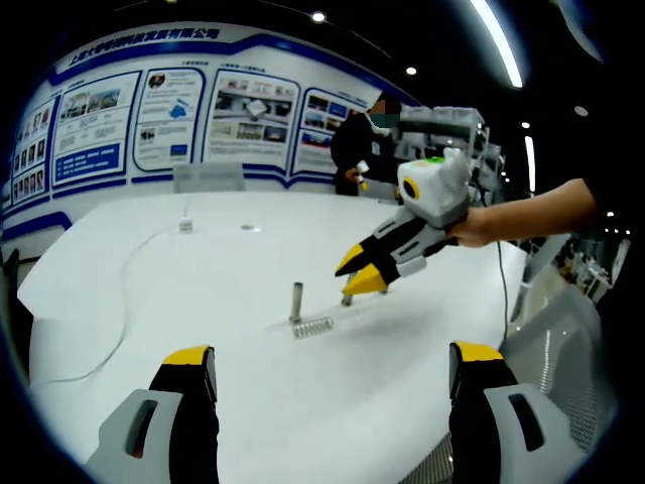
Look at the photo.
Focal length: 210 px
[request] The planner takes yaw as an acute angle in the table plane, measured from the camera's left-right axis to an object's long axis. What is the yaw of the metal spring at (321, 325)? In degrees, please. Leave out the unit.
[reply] 30
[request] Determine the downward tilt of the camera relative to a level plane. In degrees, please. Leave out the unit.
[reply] 21
